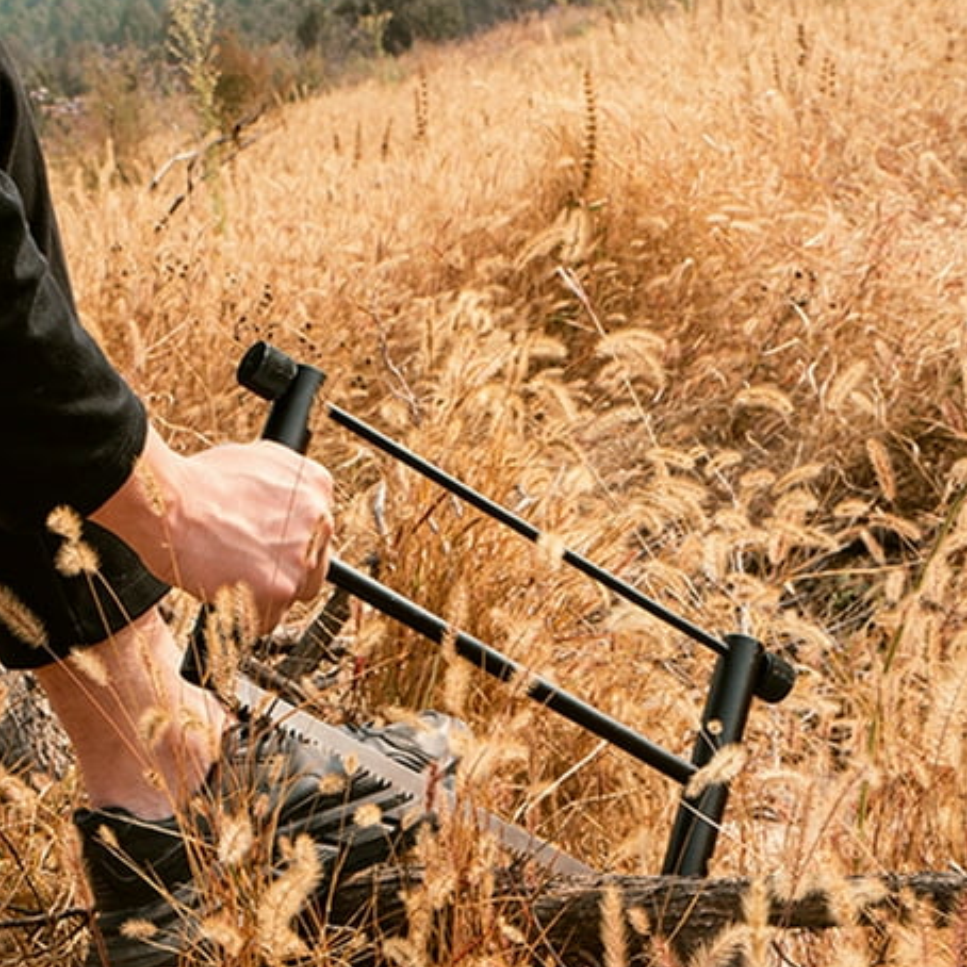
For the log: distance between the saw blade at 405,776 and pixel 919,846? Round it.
About 0.3m.
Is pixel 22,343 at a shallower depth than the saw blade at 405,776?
Yes.
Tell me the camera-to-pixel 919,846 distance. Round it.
About 1.5m.
